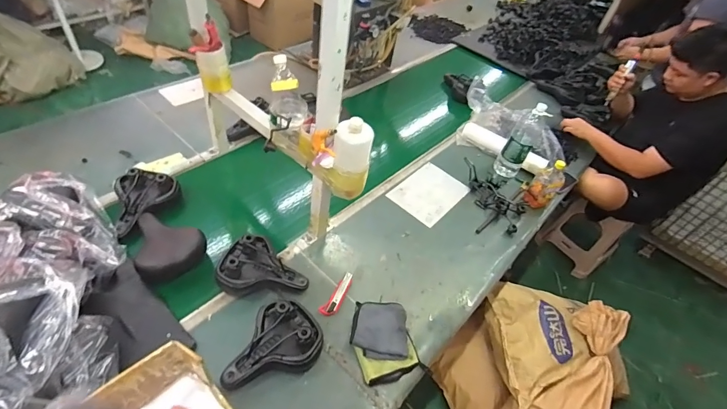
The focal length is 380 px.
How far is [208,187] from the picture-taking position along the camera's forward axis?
4.772 feet

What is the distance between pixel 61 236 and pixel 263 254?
0.53m

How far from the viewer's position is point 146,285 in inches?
39.71

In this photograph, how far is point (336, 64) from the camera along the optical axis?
811 mm

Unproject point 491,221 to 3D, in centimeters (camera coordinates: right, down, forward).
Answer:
(47.2, 6.3, 139.1)

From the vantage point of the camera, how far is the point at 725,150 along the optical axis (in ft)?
5.99

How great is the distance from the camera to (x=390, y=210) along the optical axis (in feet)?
4.43

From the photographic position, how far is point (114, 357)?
33.20 inches

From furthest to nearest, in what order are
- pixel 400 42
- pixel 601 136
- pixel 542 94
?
pixel 400 42 → pixel 542 94 → pixel 601 136

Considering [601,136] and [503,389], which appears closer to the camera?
[503,389]

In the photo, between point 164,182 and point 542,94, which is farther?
point 542,94

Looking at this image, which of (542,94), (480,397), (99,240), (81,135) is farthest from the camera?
(542,94)

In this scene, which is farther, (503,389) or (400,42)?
(400,42)

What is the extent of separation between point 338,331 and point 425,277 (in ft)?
1.11

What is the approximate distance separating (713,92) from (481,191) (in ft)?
3.54

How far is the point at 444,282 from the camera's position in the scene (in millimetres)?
1189

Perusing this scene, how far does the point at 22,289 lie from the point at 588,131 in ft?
6.86

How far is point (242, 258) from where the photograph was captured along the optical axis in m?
1.08

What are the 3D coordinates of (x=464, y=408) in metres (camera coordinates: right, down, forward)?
(0.409, 0.823, 1.519)

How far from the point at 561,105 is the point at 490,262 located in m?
1.18

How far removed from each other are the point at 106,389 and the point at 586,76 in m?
2.57

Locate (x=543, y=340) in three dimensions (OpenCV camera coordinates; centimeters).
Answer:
(68.6, 51.9, 143.8)

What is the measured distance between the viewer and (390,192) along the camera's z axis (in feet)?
4.64
